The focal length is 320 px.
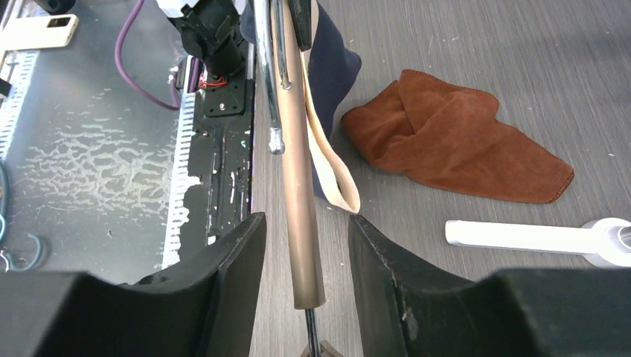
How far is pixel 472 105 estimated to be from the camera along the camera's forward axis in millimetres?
418

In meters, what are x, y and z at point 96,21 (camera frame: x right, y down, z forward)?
(-0.447, -0.336, 0.662)

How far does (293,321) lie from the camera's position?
0.413 m

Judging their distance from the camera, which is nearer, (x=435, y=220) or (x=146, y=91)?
(x=435, y=220)

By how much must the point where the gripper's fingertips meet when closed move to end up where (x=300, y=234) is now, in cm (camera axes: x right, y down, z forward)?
(-0.1, 0.2, -2.4)

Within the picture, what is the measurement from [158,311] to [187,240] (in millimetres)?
454

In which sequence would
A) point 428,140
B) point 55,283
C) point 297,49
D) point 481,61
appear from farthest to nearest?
point 481,61 → point 428,140 → point 297,49 → point 55,283

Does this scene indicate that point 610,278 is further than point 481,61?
No

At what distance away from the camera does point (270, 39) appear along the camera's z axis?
0.142 m

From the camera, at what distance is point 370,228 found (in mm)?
121

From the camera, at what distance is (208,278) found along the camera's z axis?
7.4 cm

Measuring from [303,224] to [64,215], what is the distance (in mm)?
559

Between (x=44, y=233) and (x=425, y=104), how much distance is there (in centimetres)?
62.0

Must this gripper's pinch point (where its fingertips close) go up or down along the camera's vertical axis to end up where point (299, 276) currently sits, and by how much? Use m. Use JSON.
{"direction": "down", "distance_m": 0.018}

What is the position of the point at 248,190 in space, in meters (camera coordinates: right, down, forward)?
(-0.094, 0.012, 0.485)

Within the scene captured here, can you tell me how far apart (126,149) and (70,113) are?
15.8 centimetres

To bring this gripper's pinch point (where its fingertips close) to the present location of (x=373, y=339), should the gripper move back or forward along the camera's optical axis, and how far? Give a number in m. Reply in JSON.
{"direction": "back", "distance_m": 0.056}

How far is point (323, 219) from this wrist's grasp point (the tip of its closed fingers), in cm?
30.5

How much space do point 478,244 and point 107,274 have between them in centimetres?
51.5

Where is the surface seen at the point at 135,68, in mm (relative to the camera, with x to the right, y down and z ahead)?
(-331, -216, 601)

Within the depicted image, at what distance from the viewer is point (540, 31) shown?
49.5 cm

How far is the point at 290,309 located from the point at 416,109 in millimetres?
317

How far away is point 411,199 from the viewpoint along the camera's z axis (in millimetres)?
441

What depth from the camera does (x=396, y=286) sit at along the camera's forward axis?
0.226ft

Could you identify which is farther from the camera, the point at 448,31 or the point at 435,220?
the point at 448,31

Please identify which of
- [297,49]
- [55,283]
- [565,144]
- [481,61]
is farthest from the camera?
[481,61]

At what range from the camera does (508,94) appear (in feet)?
1.538
